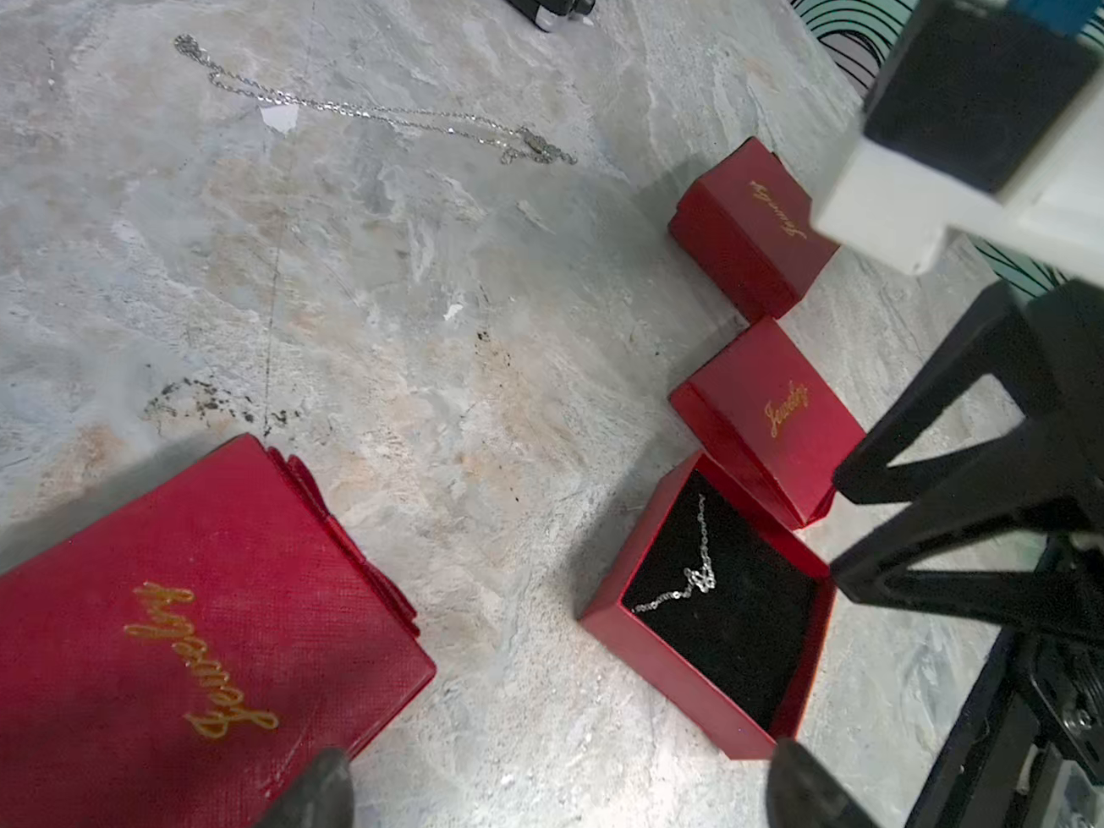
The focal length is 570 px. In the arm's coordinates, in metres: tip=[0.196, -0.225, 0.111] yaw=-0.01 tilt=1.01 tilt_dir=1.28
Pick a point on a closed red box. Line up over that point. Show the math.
Closed red box: pixel (135, 651)
Going straight down, the gripper lands at: (424, 762)
Gap right in the picture ≈ -0.077 m
Gap up in the picture ≈ 0.022 m
Picture right, in the arm's axes = (cos(yaw), sin(yaw)) = (cos(-0.01), sin(-0.01)) = (1.000, -0.010)
Picture up, in the arm's axes = (-sin(yaw), cos(yaw)) = (0.010, 1.000)
Move = gap right · picture right + gap up · picture up = -0.077 · (1.000, -0.010) + 0.022 · (0.010, 1.000) = (-0.077, 0.023) m
Goal = tip + move = (0.196, -0.225) + (-0.077, 0.023) = (0.119, -0.202) m
Distance to move = √((-0.077)² + 0.023²) = 0.080 m
Lined up before moving (within 0.02 m)? 0.080 ≥ 0.02, so no
